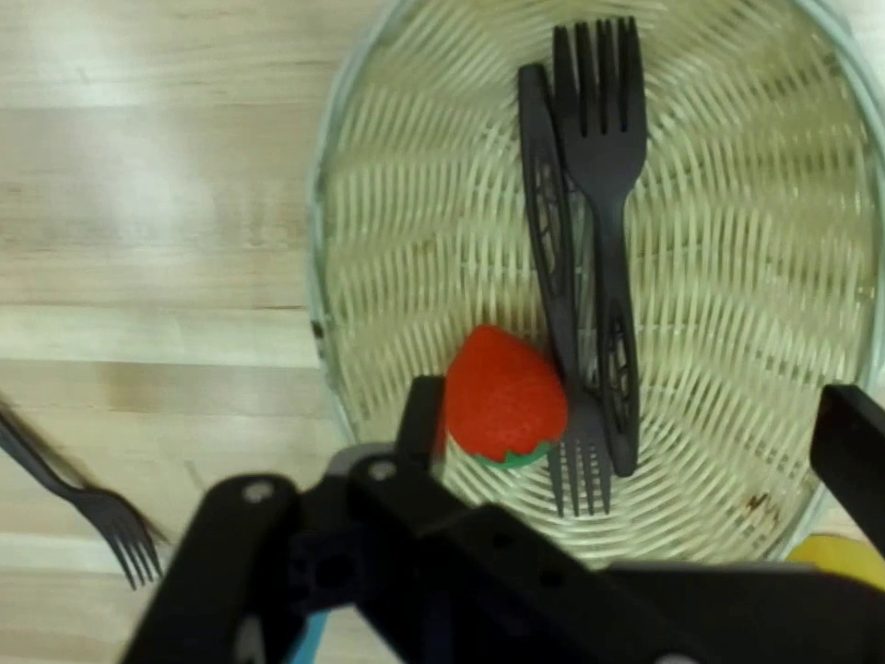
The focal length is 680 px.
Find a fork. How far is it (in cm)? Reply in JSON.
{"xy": [600, 107], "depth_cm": 21.0}
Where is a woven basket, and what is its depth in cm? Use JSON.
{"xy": [763, 236], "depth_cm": 23.1}
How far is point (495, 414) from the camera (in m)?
0.227
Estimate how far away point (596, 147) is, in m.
0.212
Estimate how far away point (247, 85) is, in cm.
22.6
